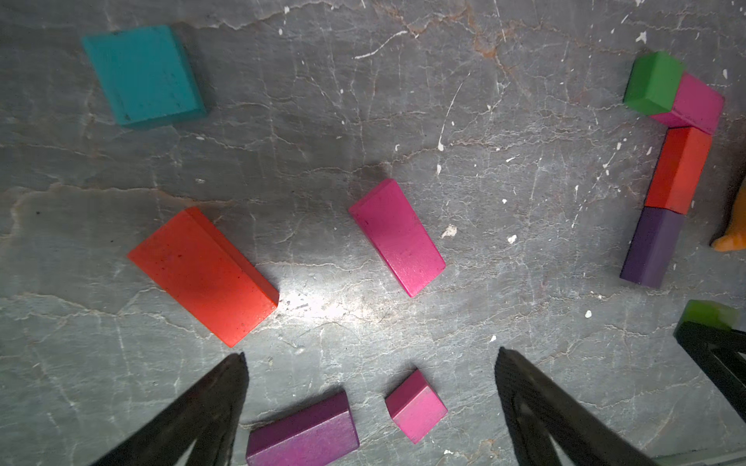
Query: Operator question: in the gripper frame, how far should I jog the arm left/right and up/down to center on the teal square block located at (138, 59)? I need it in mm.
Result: 90 mm left, then 96 mm up.
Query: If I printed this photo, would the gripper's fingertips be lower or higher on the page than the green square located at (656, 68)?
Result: Lower.
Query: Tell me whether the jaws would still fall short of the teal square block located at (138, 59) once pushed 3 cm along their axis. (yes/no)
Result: Yes.
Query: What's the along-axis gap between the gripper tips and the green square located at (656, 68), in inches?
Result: Approximately 5.5 in.
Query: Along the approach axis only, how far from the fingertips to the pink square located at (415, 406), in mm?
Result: Approximately 37 mm.
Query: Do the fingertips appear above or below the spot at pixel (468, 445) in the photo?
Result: Above.
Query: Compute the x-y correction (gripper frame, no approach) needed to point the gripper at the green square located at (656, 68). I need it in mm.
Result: 194 mm right, then 96 mm up.
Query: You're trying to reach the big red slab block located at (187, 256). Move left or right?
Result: Left.
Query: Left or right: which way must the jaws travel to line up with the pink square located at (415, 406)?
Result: Right.
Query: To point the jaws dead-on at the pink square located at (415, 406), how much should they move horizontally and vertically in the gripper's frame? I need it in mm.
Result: 28 mm right, then 85 mm down.
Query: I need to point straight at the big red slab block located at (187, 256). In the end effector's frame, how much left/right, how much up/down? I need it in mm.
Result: 82 mm left, then 23 mm up.
